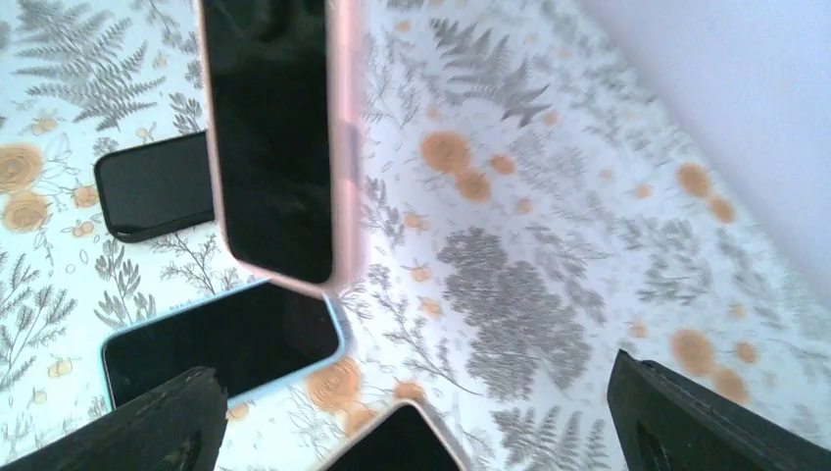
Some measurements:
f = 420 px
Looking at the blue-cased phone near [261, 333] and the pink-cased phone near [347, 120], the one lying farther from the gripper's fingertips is the blue-cased phone.
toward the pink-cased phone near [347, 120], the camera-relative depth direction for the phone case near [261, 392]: closer
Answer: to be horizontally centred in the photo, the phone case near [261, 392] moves right.
